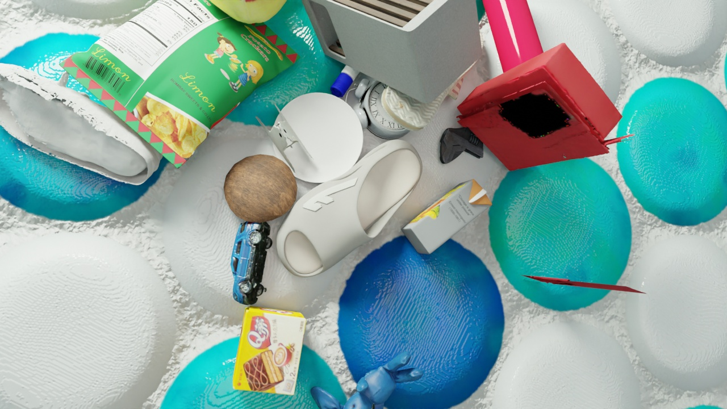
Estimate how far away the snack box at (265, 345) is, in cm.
71.7
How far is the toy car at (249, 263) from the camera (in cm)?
73.0
